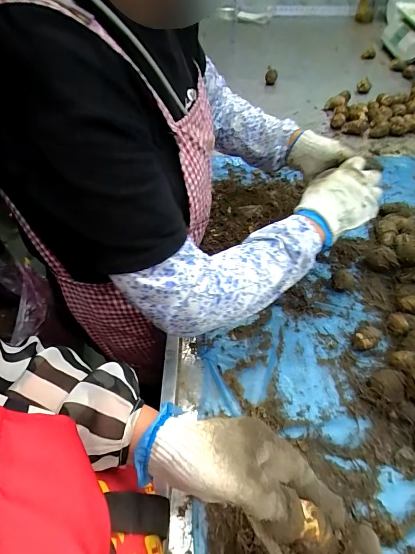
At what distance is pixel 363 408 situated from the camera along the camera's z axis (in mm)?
467

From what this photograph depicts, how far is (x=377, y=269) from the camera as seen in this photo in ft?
2.043

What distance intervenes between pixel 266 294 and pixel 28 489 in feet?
0.997

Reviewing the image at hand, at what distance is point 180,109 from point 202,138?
4.7 cm

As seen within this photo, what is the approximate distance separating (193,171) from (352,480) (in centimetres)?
42.9

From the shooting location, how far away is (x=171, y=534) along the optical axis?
38.6 centimetres

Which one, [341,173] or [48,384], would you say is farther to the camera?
[341,173]

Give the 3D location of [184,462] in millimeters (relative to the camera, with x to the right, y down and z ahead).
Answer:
(-19, 147, 270)

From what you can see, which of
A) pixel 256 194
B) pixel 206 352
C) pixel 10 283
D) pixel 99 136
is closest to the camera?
pixel 99 136

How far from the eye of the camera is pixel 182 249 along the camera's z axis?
35.5 cm

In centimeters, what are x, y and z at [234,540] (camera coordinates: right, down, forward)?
(3.0, 28.6, 36.9)

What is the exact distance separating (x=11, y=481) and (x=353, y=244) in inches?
25.56

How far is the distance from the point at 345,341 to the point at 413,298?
0.125 meters

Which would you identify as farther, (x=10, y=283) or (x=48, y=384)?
(x=10, y=283)

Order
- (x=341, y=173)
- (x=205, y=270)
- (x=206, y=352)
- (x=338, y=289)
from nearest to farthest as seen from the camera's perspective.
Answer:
(x=205, y=270) < (x=341, y=173) < (x=206, y=352) < (x=338, y=289)

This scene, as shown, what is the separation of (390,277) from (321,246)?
0.751ft

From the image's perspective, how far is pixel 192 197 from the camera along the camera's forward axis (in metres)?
0.437

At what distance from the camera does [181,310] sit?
0.364m

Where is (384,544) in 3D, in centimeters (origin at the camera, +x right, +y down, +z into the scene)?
(19.5, 29.3, 37.3)

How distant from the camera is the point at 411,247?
1.885ft

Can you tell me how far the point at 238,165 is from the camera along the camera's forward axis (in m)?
0.841

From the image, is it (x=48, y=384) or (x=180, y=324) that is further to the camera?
(x=180, y=324)

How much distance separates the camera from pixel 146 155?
0.312 metres
